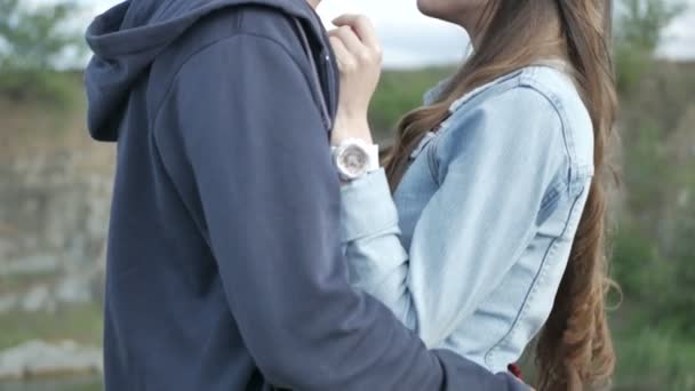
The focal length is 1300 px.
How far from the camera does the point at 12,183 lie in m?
12.0

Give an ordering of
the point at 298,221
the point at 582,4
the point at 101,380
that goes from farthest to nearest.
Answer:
the point at 101,380, the point at 582,4, the point at 298,221

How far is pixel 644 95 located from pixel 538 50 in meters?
11.5

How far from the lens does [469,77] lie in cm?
207

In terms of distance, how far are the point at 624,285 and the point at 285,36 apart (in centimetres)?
1074

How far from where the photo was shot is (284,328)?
1495 millimetres

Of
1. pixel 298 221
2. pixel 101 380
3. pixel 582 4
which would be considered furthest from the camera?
pixel 101 380

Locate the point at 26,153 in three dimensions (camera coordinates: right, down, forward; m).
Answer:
(-2.97, -0.39, 12.05)

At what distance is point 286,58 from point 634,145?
1170 centimetres

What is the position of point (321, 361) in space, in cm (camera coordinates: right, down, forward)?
(-3, 19, 152)

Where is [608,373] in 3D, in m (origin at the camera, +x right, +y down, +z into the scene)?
(0.45, 0.31, 2.27)

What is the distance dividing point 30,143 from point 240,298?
1097cm

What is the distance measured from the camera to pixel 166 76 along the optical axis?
5.11 ft

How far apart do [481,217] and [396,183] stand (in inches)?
13.1

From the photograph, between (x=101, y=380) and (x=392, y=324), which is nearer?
(x=392, y=324)

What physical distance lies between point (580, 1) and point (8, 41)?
407 inches

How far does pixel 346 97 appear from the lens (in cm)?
174

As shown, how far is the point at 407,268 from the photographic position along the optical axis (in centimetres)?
171

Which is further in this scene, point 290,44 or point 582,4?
point 582,4

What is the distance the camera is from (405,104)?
12.6 m

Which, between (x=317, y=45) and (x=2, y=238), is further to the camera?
(x=2, y=238)

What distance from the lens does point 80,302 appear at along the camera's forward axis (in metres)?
11.7

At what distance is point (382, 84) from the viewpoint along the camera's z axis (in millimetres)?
13055
